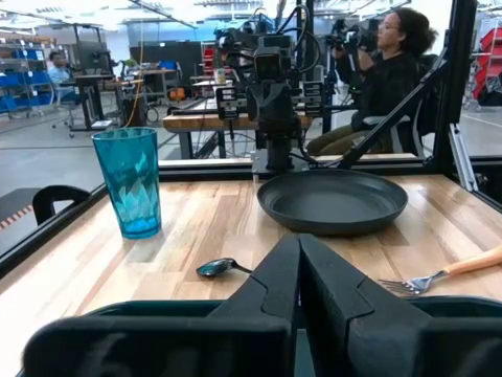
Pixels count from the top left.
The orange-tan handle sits seventeen inches from the gripper's fingertips.
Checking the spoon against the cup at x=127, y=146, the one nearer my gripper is the spoon.
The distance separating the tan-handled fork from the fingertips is thirteen inches.
